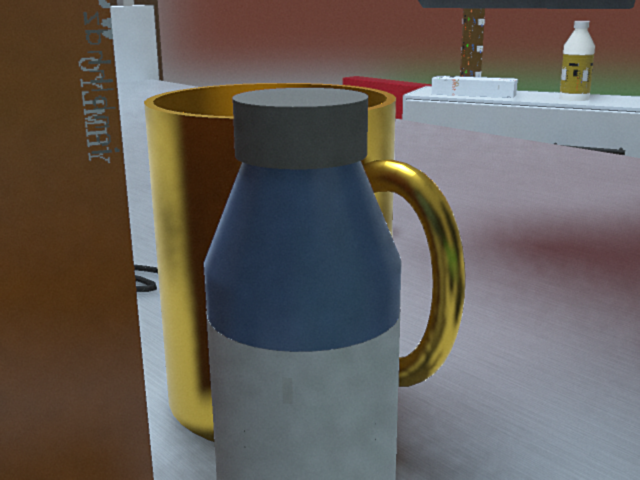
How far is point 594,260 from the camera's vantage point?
1.401ft

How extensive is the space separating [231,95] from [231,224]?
140 millimetres

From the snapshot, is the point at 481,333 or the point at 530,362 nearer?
the point at 530,362

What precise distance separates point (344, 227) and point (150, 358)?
184 millimetres

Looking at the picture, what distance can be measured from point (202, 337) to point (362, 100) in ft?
0.39

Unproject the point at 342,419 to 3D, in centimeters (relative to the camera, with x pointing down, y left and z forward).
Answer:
(4.0, -0.5, 16.7)

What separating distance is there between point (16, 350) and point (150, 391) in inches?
4.96

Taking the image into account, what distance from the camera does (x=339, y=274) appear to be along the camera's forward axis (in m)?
0.16

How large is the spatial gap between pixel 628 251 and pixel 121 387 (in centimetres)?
34.7

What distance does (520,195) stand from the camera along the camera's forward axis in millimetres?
560

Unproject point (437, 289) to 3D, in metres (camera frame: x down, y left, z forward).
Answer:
(0.015, -0.035, 0.224)

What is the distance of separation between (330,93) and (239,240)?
4.0cm

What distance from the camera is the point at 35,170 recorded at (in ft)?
0.53

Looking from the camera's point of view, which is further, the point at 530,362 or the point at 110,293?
the point at 530,362

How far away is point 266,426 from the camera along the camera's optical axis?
0.17m

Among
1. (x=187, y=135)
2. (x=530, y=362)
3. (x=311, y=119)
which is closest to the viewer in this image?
(x=311, y=119)

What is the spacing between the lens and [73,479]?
0.609 ft

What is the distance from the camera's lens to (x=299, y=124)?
0.15m

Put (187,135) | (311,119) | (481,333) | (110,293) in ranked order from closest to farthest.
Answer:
(311,119)
(110,293)
(187,135)
(481,333)

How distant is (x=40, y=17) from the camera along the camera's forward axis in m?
0.15

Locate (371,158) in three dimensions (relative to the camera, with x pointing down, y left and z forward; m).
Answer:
(-0.026, -0.016, 0.237)

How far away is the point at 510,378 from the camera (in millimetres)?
299
